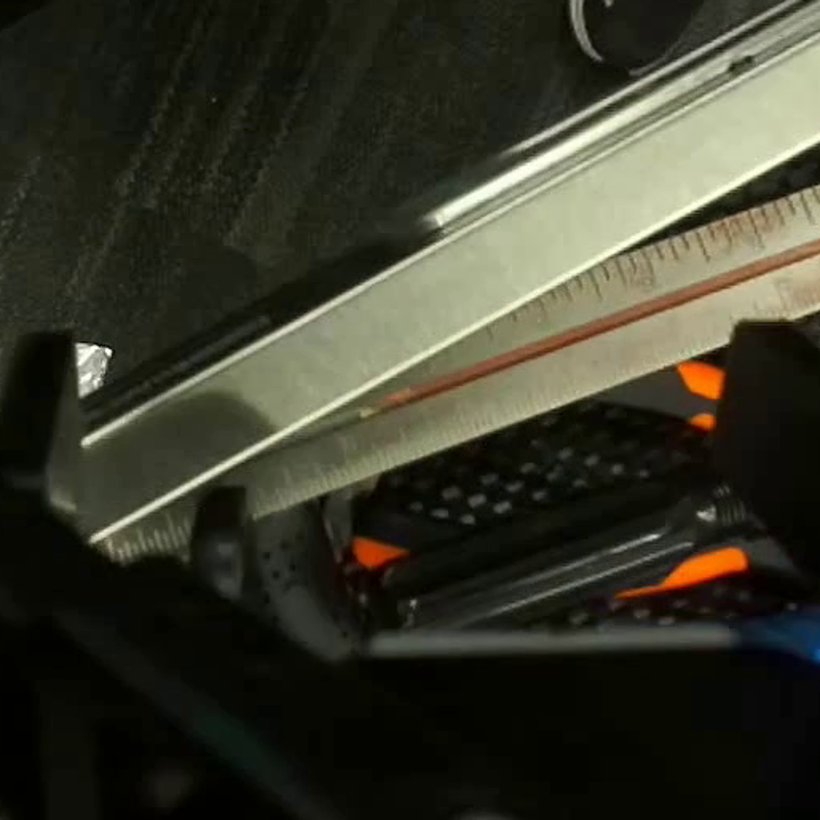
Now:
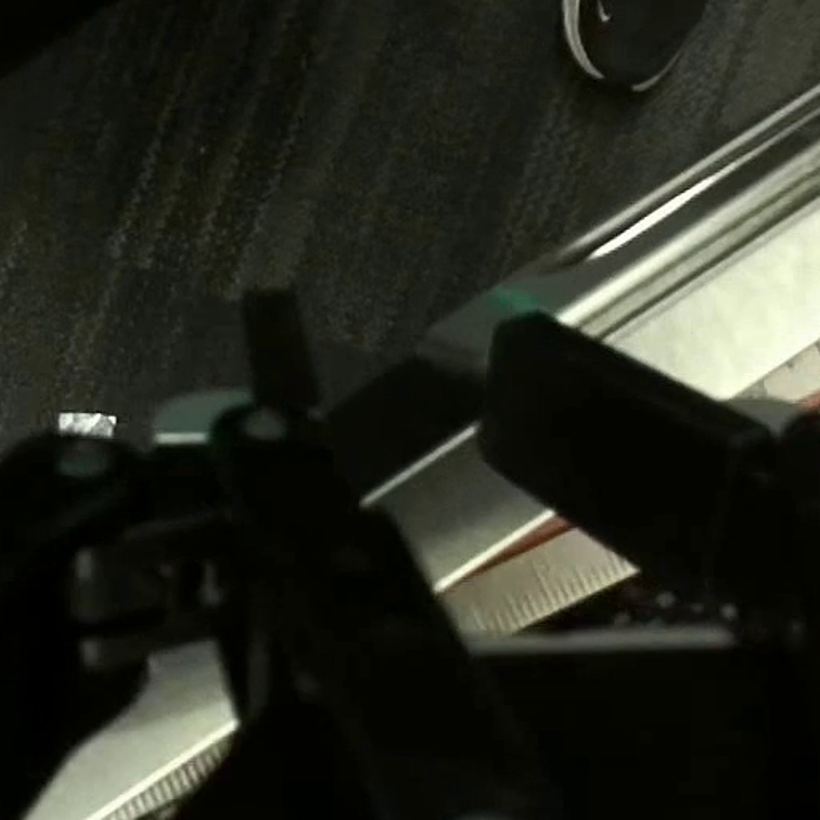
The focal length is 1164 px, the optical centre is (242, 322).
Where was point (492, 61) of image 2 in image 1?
[497, 36]
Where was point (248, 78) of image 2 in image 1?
[262, 34]
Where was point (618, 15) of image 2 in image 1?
[621, 1]
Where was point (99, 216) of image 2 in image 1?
[110, 154]
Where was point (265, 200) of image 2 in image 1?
[270, 152]
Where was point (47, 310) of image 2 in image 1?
[53, 240]
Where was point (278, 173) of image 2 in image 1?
[284, 127]
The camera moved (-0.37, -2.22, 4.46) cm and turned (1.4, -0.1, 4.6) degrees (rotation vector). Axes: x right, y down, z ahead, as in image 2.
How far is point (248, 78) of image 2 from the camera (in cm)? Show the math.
In image 1: (262, 34)
Lens distortion: small
With the camera's turn undone = (262, 34) rotated by (-1.4, 0.1, -4.6) degrees = (242, 63)
Disparity in y = 63 - 78 = -15 px
Pixels from centre = 63 - 322 = -259 px
Depth = (focal length · move down - pixels from centre · move ahead) / disparity = (1164 · (-2.22) - (-259) · 4.46) / (-15) = (-2584.08 - (-1155.14)) / (-15) = -1428.94 / (-15) = 95.3 cm
